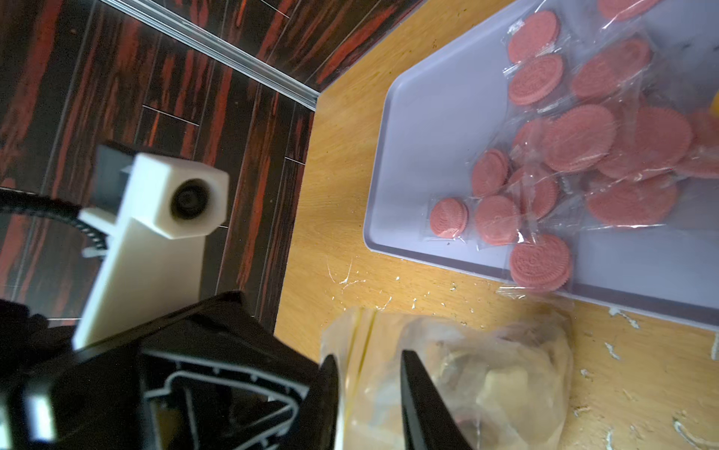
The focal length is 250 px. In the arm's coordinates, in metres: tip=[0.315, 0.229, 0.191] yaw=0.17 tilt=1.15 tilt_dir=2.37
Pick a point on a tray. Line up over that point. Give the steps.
Tray: pixel (650, 270)
Going straight down, the gripper lands at: (365, 366)
Error right in the image: about 0.068 m
Error up in the image: about 0.046 m
Image right, in the arm's axes = (cos(yaw), sin(yaw)) = (cos(0.17), sin(0.17)) = (0.986, 0.169)
Image up, in the arm's axes = (-sin(yaw), cos(yaw)) = (-0.169, 0.986)
Move = error right * image right + error up * image up = 0.068 * (0.986, 0.169) + 0.046 * (-0.169, 0.986) = (0.059, 0.057) m
Goal = tip + move = (0.315, 0.229) + (0.059, 0.057) = (0.374, 0.286) m
Distance to move = sqrt(0.059^2 + 0.057^2) = 0.082 m
Lined up before moving (within 0.02 m)? 0.082 >= 0.02, so no
